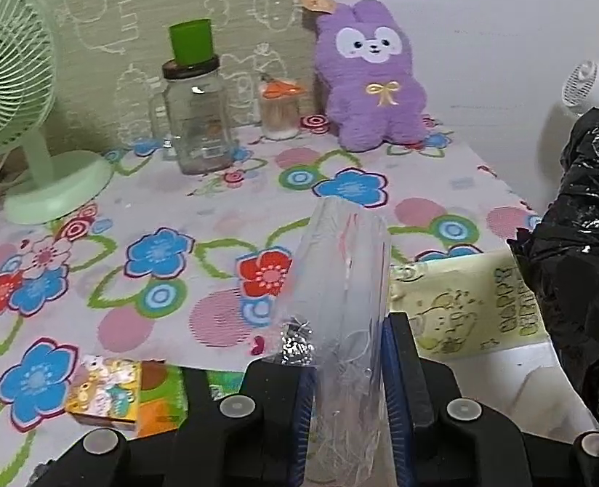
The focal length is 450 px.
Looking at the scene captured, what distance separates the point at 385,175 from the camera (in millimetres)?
509

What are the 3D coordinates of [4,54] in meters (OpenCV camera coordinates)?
(-0.303, -0.179, 0.349)

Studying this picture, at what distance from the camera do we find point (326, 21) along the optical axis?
0.558m

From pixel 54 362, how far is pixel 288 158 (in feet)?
1.212

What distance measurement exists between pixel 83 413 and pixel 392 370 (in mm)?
256

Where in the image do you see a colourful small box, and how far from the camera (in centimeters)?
(108,389), 27.8 centimeters

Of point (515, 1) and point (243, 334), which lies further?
point (515, 1)

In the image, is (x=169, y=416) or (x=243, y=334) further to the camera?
(x=243, y=334)

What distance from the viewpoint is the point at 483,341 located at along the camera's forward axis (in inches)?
10.57

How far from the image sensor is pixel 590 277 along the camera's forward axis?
0.099 meters

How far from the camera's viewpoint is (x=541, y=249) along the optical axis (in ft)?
0.403

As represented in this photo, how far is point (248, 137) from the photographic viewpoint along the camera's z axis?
62.9 centimetres

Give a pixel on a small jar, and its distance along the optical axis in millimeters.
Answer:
[280, 110], 580 millimeters

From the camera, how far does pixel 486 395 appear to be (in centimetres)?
26.1

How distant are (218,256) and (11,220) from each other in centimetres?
32.5

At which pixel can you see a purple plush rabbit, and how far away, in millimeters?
[374,77], 531 millimeters

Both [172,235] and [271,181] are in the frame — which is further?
[271,181]

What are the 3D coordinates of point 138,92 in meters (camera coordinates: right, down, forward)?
(-0.244, -0.218, 0.610)

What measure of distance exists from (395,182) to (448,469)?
0.447 meters

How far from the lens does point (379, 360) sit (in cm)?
10.7
